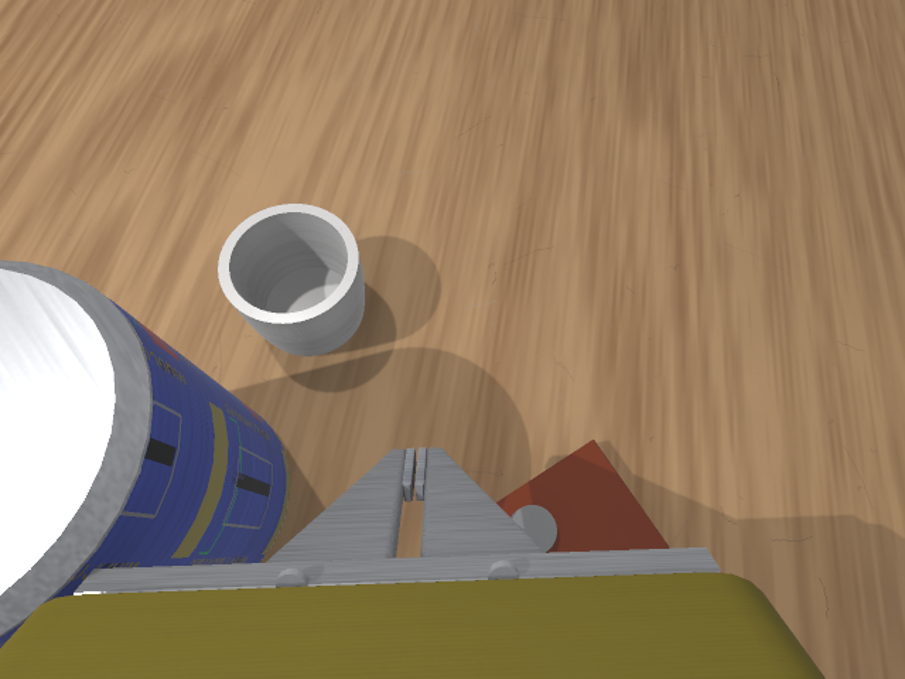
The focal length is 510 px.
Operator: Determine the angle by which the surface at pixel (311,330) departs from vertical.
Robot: roughly 1 degree
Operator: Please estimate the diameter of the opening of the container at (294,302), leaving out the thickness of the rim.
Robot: roughly 4.2 cm
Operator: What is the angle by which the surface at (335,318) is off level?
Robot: roughly 89 degrees
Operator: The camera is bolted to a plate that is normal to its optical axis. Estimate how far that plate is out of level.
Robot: roughly 22 degrees
